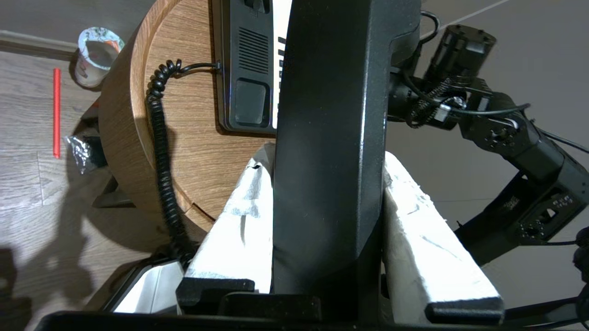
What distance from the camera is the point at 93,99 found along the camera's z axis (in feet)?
2.63

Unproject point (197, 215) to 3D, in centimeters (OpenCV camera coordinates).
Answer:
(-11.2, 5.3, 34.3)

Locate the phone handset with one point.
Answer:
(329, 138)

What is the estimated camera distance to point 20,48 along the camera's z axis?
0.69 m

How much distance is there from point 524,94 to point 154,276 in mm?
965

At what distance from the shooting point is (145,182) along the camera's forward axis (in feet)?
1.12

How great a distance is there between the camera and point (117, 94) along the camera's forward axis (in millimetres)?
335

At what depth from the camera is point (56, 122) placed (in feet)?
2.42

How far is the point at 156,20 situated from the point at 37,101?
23.81 inches

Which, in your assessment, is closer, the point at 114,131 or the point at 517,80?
the point at 114,131

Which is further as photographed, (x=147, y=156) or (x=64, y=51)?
(x=64, y=51)

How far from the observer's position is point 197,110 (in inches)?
14.27

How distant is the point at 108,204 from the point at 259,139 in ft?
1.59

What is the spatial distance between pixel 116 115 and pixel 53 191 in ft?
1.78

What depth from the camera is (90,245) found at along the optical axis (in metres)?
0.75

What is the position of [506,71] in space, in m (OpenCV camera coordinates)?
(0.548, -0.255, 0.748)

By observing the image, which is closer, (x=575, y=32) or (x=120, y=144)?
(x=120, y=144)

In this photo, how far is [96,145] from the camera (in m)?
0.78
